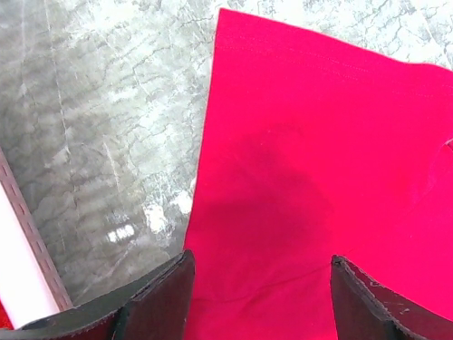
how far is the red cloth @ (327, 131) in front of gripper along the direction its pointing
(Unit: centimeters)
Around 10.8 cm to go.

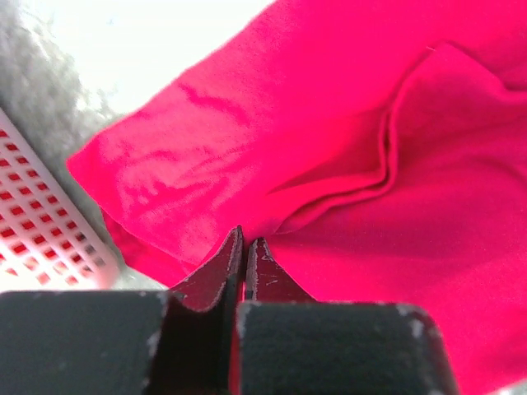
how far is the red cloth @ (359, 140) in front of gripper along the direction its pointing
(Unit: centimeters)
Around 4.3 cm to go.

